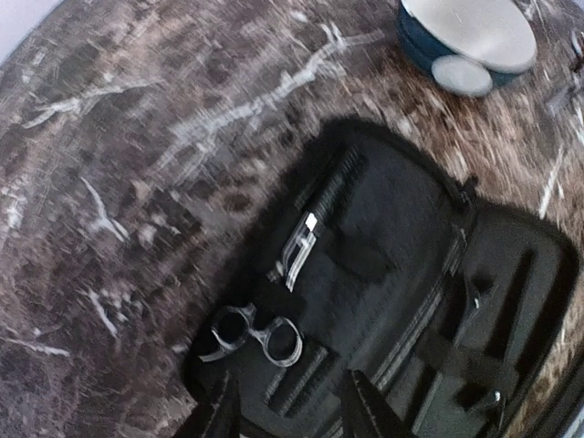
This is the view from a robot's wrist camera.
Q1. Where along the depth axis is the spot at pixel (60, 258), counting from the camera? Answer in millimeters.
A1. ~210 mm

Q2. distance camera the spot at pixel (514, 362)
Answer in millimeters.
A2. ~158 mm

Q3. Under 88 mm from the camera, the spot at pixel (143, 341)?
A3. no

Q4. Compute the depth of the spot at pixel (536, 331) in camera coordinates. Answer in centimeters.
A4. ~15.4 cm

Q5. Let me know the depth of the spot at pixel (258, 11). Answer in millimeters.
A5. ~242 mm

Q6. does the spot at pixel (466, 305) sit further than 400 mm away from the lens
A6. no

